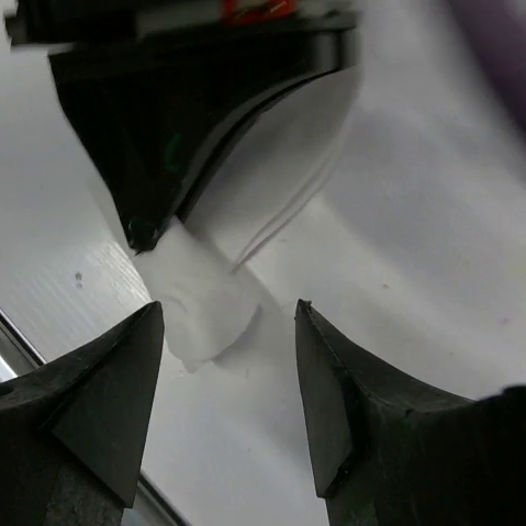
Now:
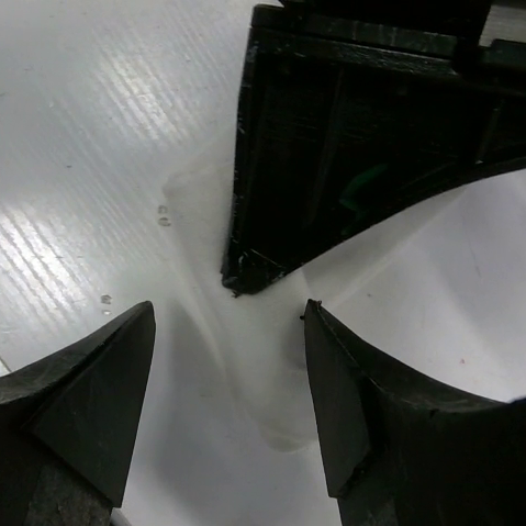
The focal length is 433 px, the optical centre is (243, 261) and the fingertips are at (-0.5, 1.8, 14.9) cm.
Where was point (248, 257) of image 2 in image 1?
[133, 223]
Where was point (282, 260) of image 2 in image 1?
[154, 220]
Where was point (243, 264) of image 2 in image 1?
[132, 229]
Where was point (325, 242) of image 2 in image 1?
[169, 198]
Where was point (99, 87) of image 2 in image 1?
[54, 133]
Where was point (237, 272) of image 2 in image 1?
[132, 236]
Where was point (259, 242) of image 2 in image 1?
[135, 210]
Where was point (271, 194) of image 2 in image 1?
[119, 175]
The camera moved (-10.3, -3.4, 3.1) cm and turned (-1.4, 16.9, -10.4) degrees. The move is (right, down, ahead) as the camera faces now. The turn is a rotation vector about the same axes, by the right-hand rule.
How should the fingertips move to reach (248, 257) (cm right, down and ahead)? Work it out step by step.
Match in image 1: (133, 223)
Lens distortion: small
Corrected for the turn = (133, 223) rotated by (1.4, -16.9, 10.4) degrees = (-7, 172)
Disparity in x = -7 - 248 = -255 px
Pixels from centre = -7 - 243 = -250 px
Depth = (focal length * move right - pixels from centre * move ahead) / disparity = (433 * (-10.3) - (-250) * 3.1) / (-255) = (-4459.9 - (-775)) / (-255) = -3684.9 / (-255) = 14.5 cm
Right of the camera = (x - centre x) * depth / focal length = (248 - 243) * 14.5 / 433 = 0.2 cm
Down from the camera = (y - centre y) * depth / focal length = (257 - 261) * 14.5 / 433 = -0.1 cm
Offset = (right, down, depth) - fingertips = (0.2, -0.1, 14.5) - (-0.5, 1.8, 14.9) = (0.7, -1.9, -0.4) cm
Between the fingers? maybe
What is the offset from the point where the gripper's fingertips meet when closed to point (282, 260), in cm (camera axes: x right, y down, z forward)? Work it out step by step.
Match in image 1: (154, 220)
Lens distortion: small
Corrected for the turn = (154, 220) rotated by (1.4, -16.9, 10.4) degrees = (19, 174)
Disparity in x = 19 - 282 = -263 px
Pixels from centre = 19 - 243 = -224 px
Depth = (focal length * move right - pixels from centre * move ahead) / disparity = (433 * (-10.3) - (-224) * 3.1) / (-263) = (-4459.9 - (-694.4)) / (-263) = -3765.5 / (-263) = 14.3 cm
Right of the camera = (x - centre x) * depth / focal length = (282 - 243) * 14.3 / 433 = 1.3 cm
Down from the camera = (y - centre y) * depth / focal length = (260 - 261) * 14.3 / 433 = 0.0 cm
Offset = (right, down, depth) - fingertips = (1.3, 0.0, 14.3) - (-0.5, 1.8, 14.9) = (1.8, -1.8, -0.6) cm
Between the fingers? maybe
